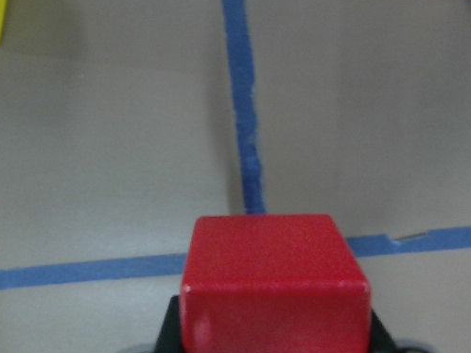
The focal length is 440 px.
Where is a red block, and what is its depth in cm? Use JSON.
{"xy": [274, 306], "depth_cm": 11.3}
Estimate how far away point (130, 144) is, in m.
0.20
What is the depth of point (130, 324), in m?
0.22
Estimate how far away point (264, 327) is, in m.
0.11
